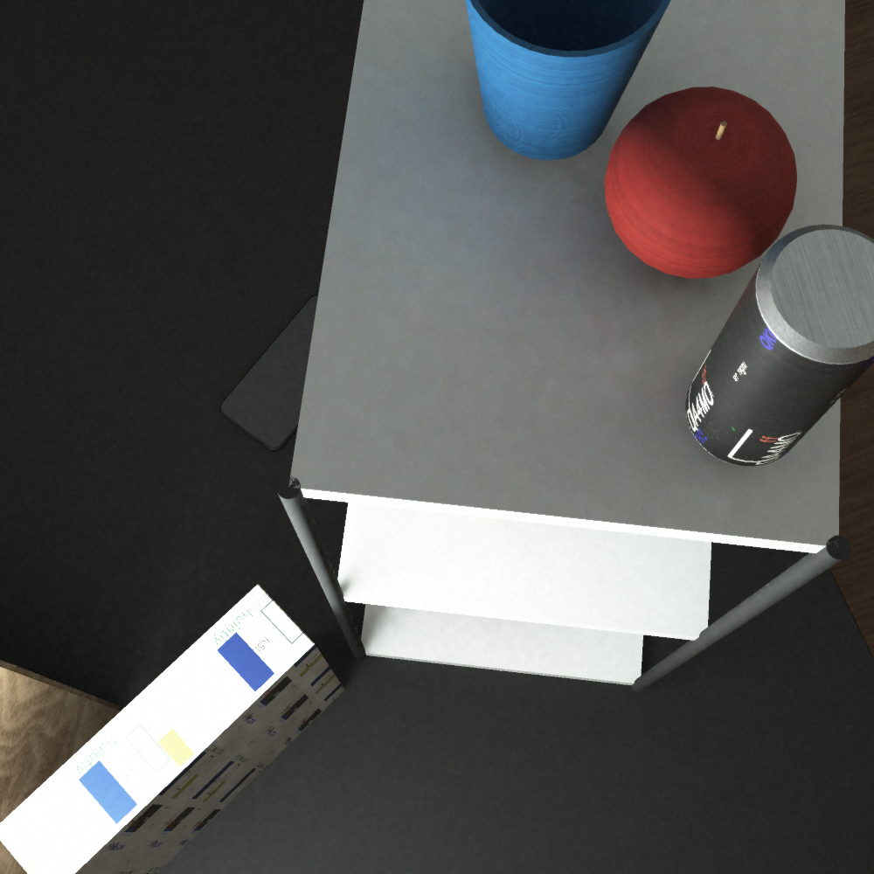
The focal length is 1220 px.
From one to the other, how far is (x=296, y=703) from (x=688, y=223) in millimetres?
533

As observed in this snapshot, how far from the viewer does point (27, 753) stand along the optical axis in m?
0.848

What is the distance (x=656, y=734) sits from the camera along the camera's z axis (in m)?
1.041

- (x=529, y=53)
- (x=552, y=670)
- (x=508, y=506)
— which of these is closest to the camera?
(x=529, y=53)

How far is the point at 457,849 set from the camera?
39.88 inches

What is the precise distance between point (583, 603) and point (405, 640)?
294 millimetres

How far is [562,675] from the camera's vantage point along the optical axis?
104.2 cm

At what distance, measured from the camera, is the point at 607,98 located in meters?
0.537

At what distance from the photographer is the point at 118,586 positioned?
107.9 centimetres

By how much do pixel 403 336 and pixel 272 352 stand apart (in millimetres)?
596

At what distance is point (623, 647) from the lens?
1.049 m

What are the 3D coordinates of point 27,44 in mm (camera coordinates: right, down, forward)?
(-420, -403, 1250)

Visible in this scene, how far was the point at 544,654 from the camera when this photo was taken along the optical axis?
1.047m

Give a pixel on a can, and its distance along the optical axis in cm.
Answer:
(787, 346), 42.0 cm

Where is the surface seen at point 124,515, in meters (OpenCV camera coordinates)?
(-0.282, 0.071, 1.099)

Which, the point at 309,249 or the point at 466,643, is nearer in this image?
the point at 466,643

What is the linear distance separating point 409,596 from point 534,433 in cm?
27.6
